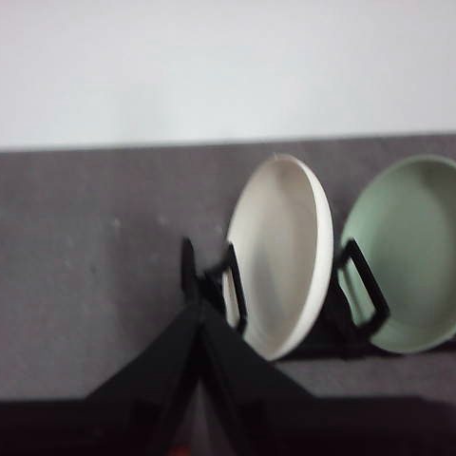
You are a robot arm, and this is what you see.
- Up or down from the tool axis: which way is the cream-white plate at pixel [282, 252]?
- down
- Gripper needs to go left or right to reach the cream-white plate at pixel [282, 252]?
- right
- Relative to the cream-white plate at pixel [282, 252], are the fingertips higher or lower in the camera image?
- lower
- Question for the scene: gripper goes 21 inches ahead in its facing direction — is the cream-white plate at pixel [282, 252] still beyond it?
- no
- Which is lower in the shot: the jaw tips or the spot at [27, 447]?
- the spot at [27, 447]
